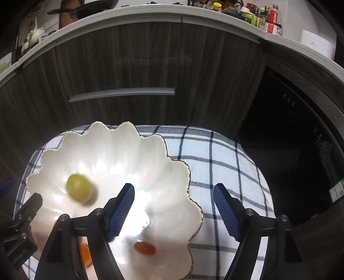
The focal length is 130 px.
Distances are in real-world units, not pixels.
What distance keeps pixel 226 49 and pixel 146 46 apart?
0.329m

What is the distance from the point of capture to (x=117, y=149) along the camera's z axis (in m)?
0.217

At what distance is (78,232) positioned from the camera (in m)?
0.053

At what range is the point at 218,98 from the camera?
605mm

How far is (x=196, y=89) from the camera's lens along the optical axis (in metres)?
0.567

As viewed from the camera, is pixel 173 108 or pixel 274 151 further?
pixel 173 108

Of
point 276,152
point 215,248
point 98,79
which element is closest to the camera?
point 215,248

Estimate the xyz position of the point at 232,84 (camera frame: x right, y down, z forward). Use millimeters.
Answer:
(281, -306, 542)

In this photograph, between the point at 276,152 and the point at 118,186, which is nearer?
the point at 118,186

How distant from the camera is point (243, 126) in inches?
26.65

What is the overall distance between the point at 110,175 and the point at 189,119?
1.864 ft

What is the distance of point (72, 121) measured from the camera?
2.072ft

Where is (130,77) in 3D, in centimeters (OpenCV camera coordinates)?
(-18.9, -31.1, 49.9)

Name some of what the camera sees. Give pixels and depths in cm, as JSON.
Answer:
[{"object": "white scalloped bowl", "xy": [111, 137], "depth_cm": 21.3}, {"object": "yellow-green round fruit", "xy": [79, 190], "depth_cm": 15.7}, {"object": "black-and-white checked cloth", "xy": [226, 163], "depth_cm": 24.7}, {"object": "small red tomato", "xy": [144, 247], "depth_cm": 13.6}]

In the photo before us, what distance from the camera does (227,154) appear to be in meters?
0.262

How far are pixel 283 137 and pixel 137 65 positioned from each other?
0.658m

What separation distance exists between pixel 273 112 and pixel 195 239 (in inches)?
21.42

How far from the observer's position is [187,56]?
44.4 cm
